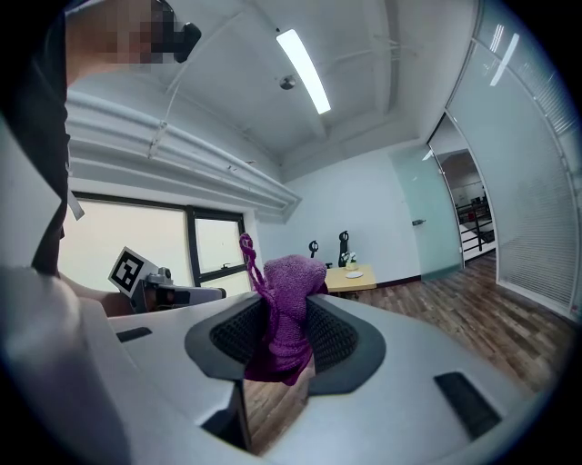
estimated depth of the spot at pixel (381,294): 188.0 centimeters
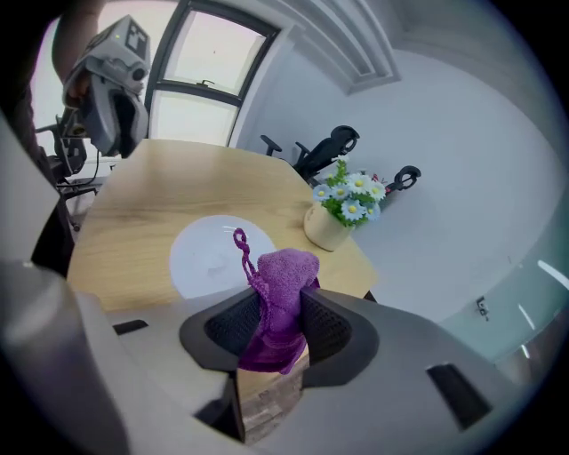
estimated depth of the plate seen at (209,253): 17.1 centimeters
